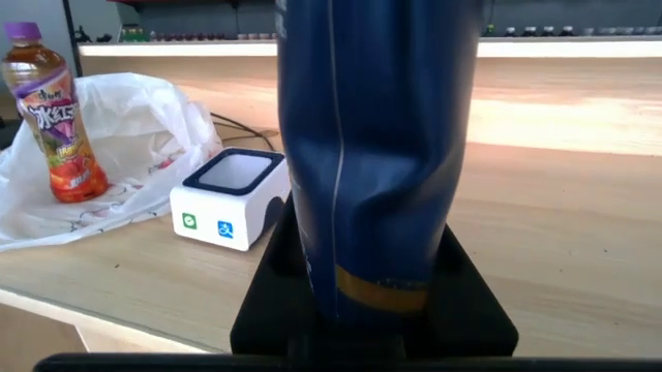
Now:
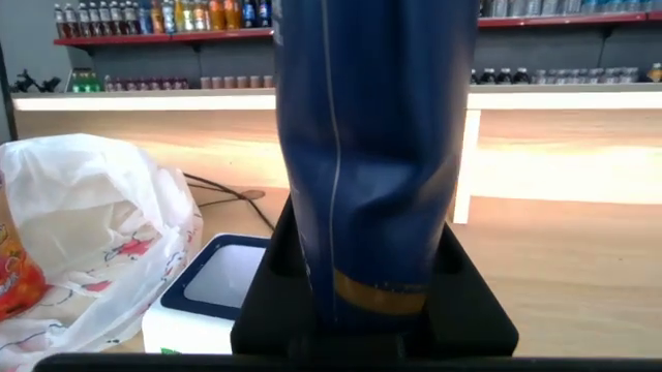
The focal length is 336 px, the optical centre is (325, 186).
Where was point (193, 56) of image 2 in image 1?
[232, 12]
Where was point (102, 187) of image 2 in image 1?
[147, 118]
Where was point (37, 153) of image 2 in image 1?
[98, 87]
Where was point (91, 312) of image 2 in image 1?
[138, 196]
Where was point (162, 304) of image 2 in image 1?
[183, 184]
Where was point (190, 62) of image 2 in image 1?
[229, 18]
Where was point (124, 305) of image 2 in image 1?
[160, 193]
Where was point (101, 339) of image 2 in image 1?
[145, 210]
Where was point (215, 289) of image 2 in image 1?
[223, 179]
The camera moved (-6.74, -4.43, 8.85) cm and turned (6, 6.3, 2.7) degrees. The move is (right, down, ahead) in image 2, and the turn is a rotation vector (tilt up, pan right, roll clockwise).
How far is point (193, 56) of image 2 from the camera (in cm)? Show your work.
In image 1: (232, 12)
Lens distortion: small
With the camera's turn undone = (232, 12) rotated by (-6, -6.3, -2.7) degrees = (189, 54)
Shift in x = 189 - 193 = -4 px, too small to triangulate
Depth by eye ~ 190.2 cm
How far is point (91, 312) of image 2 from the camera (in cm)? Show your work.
In image 1: (138, 196)
Lens distortion: small
With the camera's turn undone = (138, 196) rotated by (-6, -6.3, -2.7) degrees = (85, 244)
Shift in y = 244 - 312 = -68 px
Pixels from centre = 244 - 186 = 58 px
Depth = (focal length * move down - pixels from centre * move ahead) / shift = (336 * (-4.43) - 58 * 8.85) / (-68) = (-1488.48 - 513.3) / (-68) = -2001.78 / (-68) = 29.4 cm
